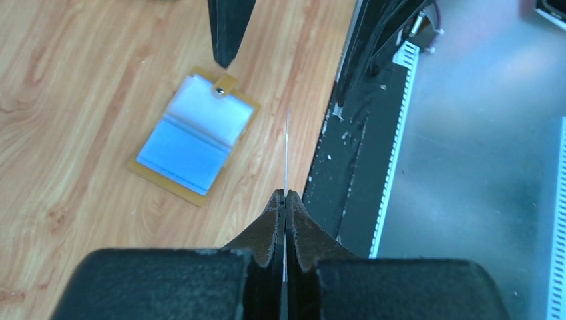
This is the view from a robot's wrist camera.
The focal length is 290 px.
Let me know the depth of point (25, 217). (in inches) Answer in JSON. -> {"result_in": 12.5}
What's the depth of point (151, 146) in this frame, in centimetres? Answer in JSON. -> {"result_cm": 35.4}
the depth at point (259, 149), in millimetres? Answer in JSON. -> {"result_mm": 399}
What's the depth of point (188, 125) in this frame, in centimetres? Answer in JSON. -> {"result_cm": 36.8}
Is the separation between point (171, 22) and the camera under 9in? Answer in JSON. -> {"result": false}
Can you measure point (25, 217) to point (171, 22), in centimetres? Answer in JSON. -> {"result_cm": 29.5}
